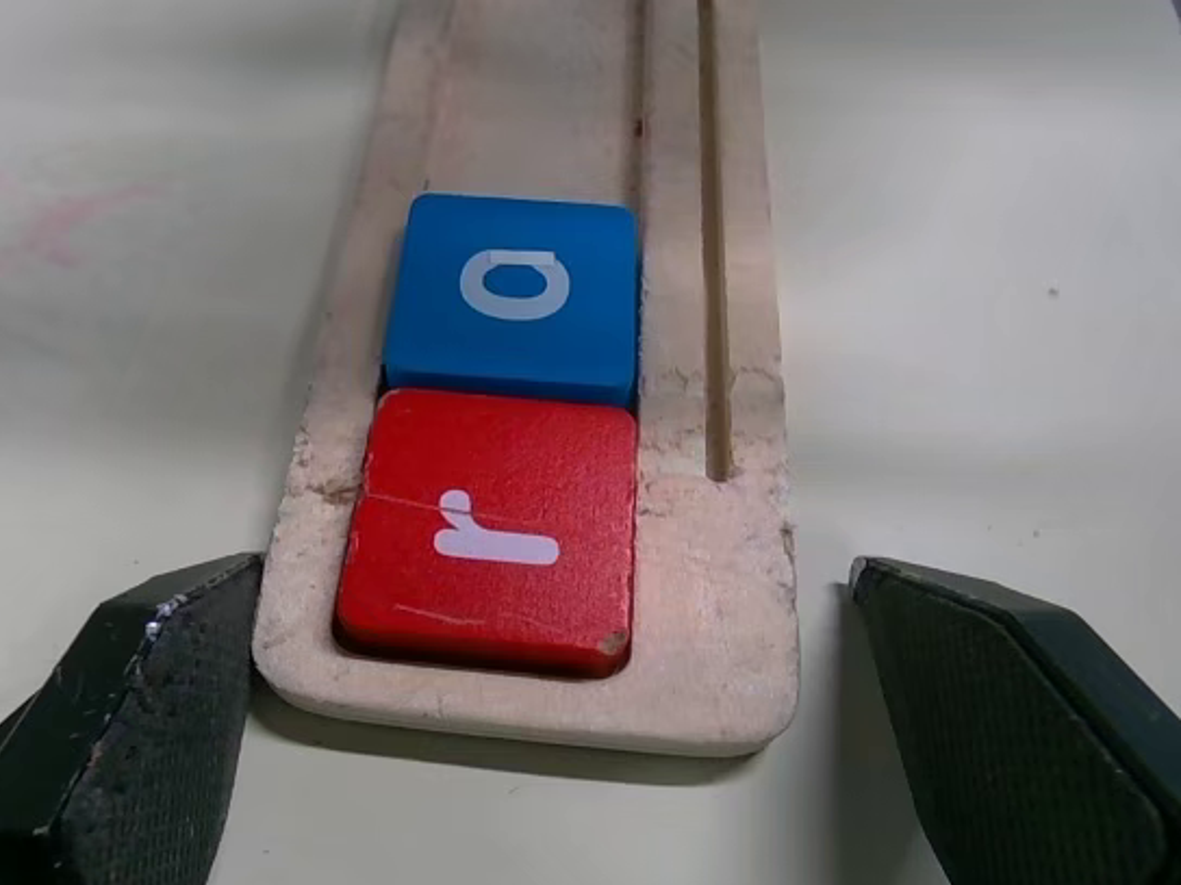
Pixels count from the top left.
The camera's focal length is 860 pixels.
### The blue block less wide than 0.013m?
no

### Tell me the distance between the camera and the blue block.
~0.107m

